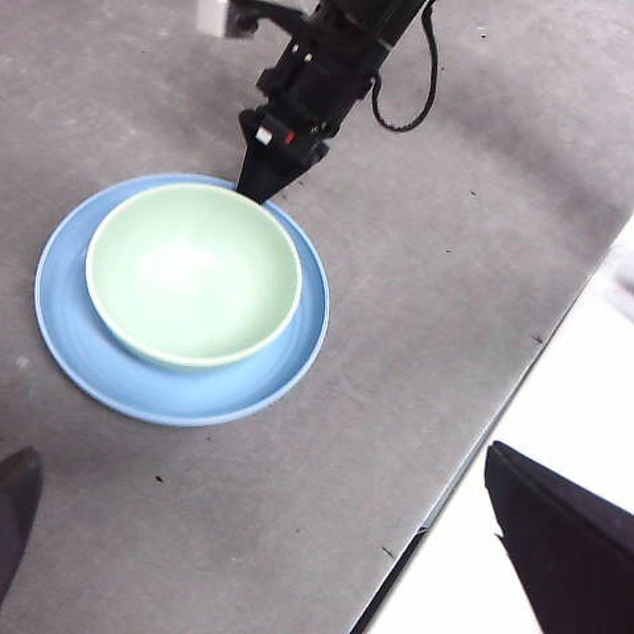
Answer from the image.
[request] Do I correct left or right to get aligned with the green bowl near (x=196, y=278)?
A) left
B) right
[reply] A
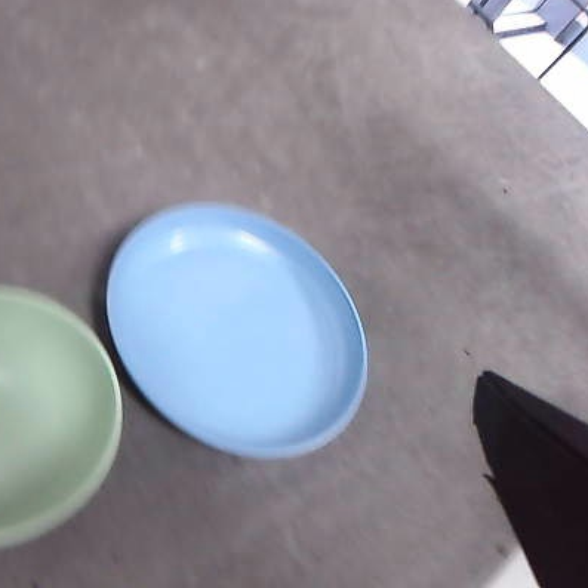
[request] Do I correct left or right to get aligned with the green bowl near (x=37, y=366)?
A) right
B) left
[reply] B
